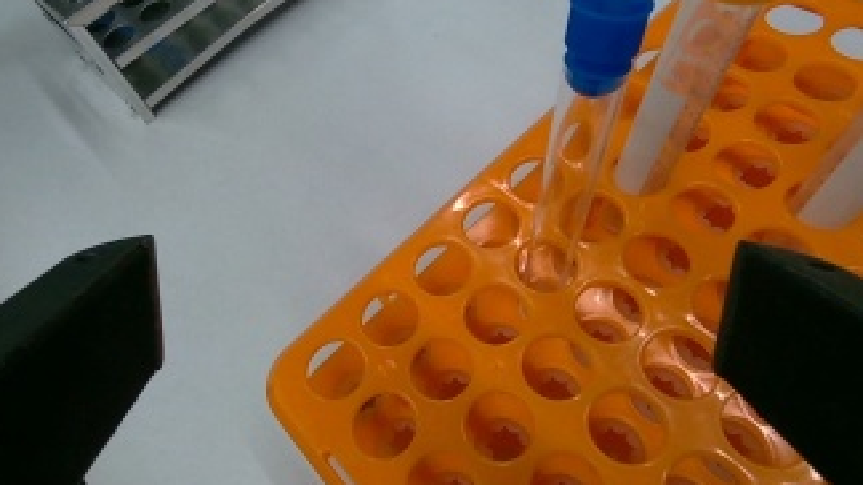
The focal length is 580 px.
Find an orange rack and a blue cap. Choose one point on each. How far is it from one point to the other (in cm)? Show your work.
Orange rack: at (494, 406), depth ≈ 15.9 cm
Blue cap: at (611, 6), depth ≈ 11.4 cm
Difference in the image plane ≈ 9.5 cm
Depth difference = 15.9 − 11.4 = 4.5 cm
Distance = √(difference in the image plane² + depth difference²) = √(9.5² + 4.5²) = 10.5 cm
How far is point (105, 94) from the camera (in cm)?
35.1
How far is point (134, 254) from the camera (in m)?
0.085
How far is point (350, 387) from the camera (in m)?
0.171
